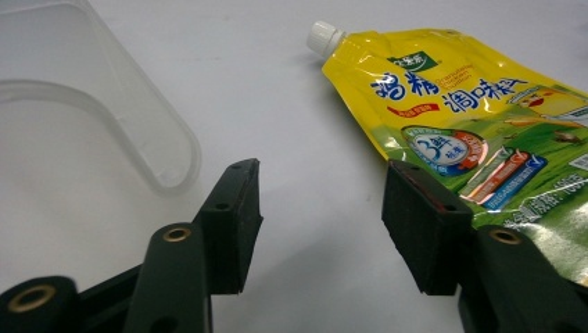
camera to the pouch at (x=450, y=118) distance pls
about 0.175 meters
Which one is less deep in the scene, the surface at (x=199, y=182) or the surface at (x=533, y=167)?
the surface at (x=533, y=167)
